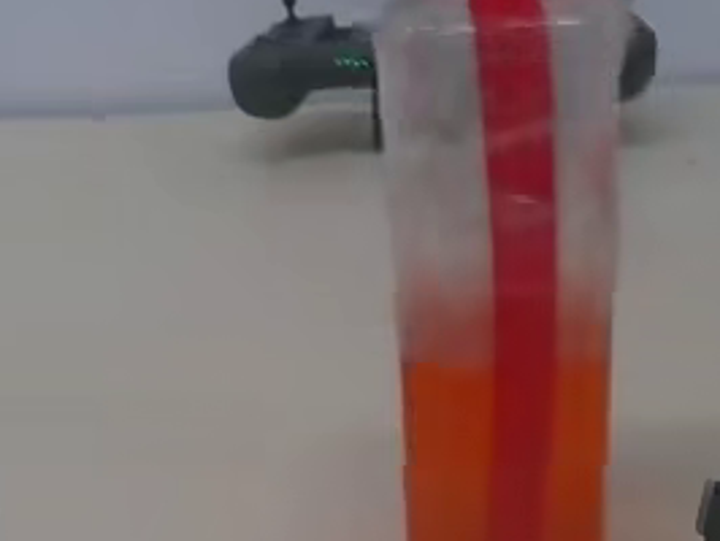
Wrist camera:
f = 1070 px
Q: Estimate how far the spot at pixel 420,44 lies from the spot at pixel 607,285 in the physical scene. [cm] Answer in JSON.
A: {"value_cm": 5.6}
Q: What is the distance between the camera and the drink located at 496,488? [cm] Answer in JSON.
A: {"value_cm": 21.2}
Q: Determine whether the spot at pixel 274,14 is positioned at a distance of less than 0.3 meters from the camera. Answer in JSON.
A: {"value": false}
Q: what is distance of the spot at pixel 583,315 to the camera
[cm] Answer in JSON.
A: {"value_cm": 20.1}
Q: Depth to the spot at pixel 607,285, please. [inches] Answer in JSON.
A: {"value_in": 8.0}
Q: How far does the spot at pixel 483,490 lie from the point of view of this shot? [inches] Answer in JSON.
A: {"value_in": 8.4}
